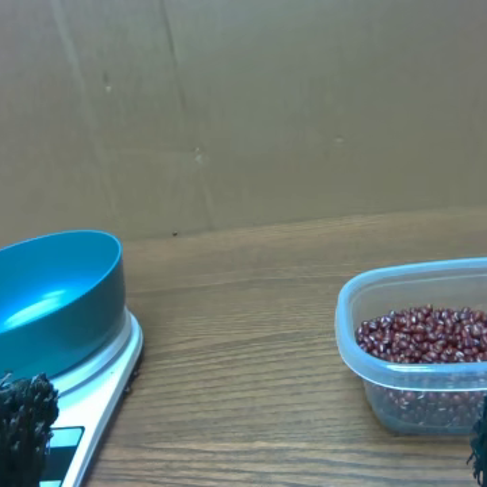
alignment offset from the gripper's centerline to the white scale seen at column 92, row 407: 0.135 m to the left and 0.179 m down.
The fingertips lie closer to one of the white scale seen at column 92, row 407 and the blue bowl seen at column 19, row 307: the white scale.
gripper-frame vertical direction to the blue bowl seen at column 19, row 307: Down.
